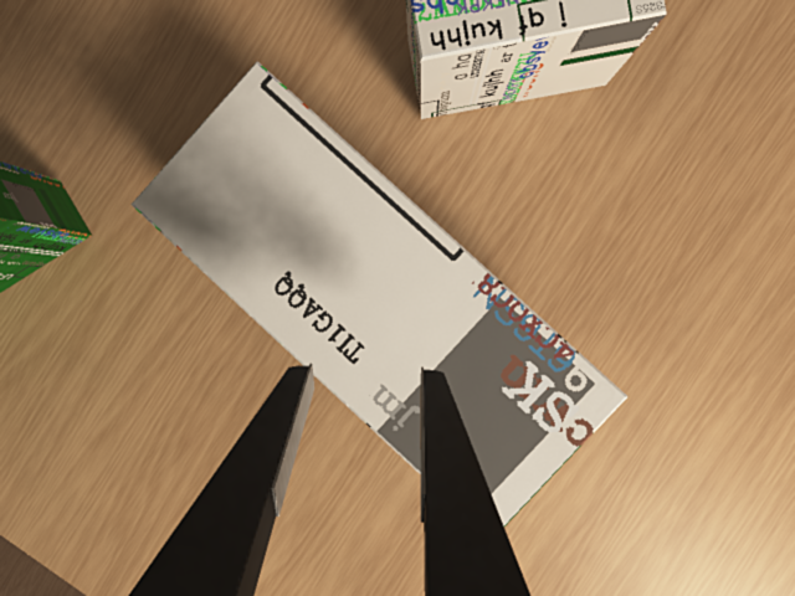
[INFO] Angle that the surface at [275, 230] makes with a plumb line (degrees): 90
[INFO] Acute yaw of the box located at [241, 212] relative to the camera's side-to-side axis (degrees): 42
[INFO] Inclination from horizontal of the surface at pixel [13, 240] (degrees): 90
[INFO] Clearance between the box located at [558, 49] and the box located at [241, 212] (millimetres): 38
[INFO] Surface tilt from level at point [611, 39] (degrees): 90
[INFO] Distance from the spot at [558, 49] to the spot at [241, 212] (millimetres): 123
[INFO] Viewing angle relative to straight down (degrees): 3
